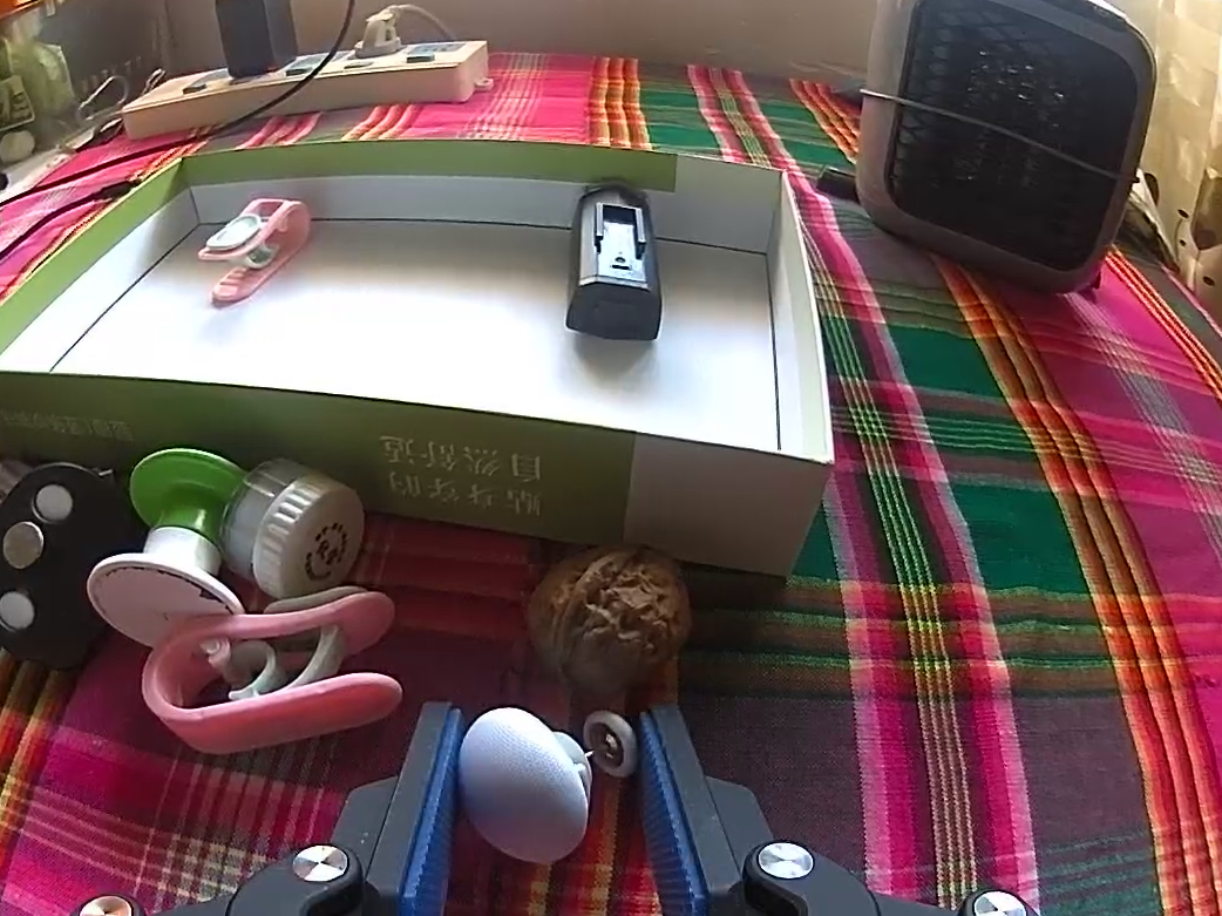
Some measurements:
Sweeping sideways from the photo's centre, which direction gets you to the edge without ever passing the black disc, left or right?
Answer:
Right.
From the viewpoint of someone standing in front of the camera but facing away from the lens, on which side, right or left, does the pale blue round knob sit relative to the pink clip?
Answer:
Right.
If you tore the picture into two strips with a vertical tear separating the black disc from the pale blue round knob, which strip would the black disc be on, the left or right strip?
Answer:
Left.
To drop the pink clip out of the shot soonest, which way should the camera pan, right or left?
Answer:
Right.
